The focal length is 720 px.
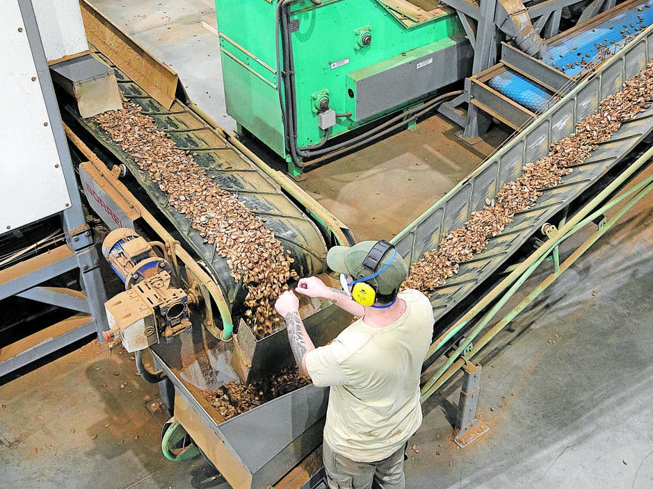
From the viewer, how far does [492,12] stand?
228 inches

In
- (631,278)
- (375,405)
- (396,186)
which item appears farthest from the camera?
(396,186)

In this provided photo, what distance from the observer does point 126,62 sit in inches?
204

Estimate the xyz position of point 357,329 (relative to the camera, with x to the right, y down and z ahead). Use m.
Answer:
(0.12, 0.33, 2.81)

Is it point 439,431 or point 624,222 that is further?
point 624,222

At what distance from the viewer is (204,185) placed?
13.3 ft

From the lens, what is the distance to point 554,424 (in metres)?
4.16

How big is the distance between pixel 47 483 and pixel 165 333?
1283mm

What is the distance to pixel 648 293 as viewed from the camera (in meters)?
4.91

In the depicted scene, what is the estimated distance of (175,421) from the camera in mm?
3617

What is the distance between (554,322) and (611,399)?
25.9 inches

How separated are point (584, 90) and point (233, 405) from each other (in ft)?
10.2

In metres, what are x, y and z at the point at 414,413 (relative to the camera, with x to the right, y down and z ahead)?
(0.38, 0.74, 3.15)

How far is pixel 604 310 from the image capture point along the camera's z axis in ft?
15.8

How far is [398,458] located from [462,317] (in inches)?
33.4

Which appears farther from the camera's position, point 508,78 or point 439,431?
point 508,78

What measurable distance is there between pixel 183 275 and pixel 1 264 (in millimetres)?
1116

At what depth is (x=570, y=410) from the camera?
4.23 metres

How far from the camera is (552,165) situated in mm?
4368

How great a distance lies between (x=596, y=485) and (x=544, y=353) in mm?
933

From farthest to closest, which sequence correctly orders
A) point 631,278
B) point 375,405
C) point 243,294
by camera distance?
point 631,278 → point 243,294 → point 375,405

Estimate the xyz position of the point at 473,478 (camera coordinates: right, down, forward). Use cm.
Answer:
(80, 127, 391)

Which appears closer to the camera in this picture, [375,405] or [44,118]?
[375,405]
